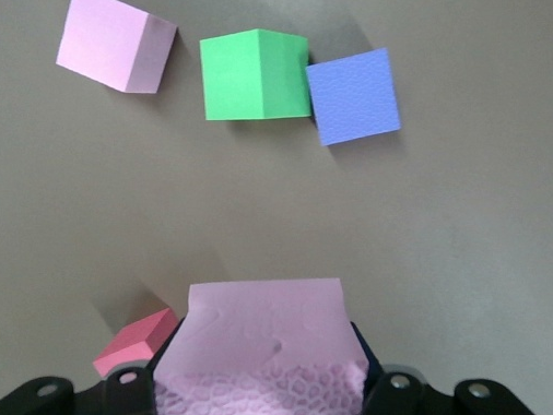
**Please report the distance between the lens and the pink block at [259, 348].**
About 132 mm from the camera.

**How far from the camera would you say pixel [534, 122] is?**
349 mm or so.

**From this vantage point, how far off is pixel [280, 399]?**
Around 122 mm.

